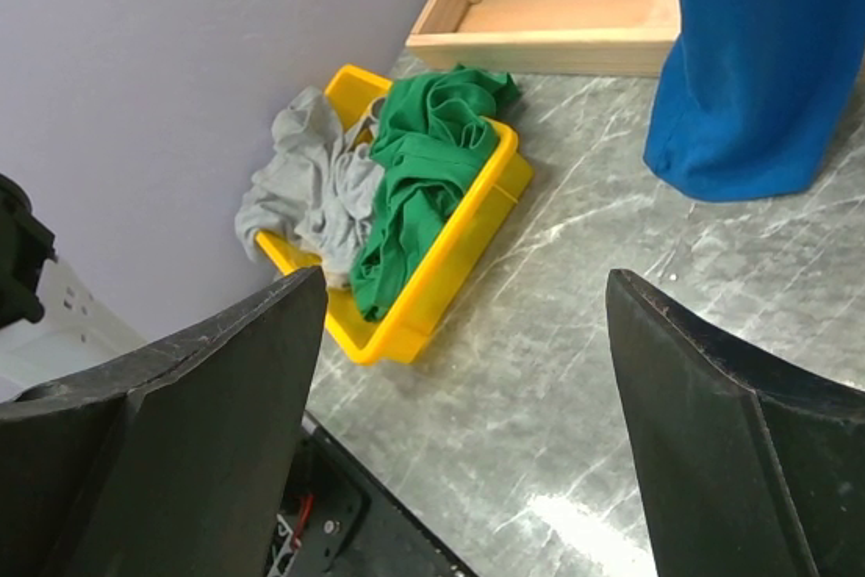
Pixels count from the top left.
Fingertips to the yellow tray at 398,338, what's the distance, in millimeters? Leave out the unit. 417
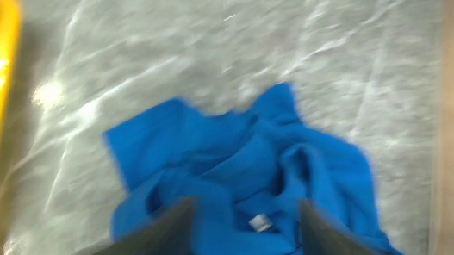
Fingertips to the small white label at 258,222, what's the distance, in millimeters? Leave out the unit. 167
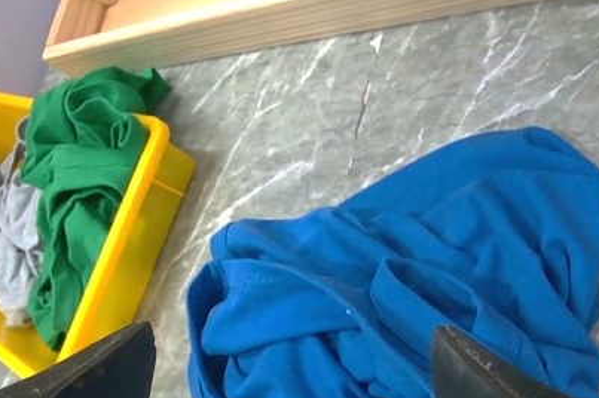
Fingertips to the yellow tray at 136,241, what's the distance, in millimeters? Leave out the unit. 381
